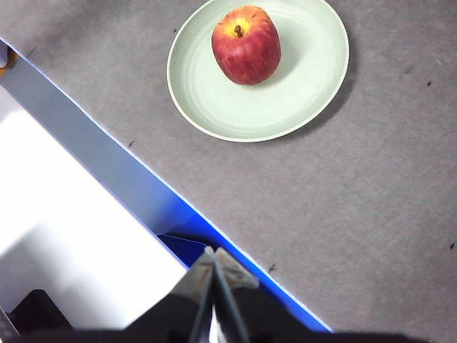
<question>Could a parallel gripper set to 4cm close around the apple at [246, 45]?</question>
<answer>no</answer>
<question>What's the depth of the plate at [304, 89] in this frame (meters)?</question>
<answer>approx. 0.397m</answer>
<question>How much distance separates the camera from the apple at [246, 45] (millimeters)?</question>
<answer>approx. 358mm</answer>
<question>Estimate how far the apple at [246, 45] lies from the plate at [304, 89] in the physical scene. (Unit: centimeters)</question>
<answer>approx. 8.5cm</answer>
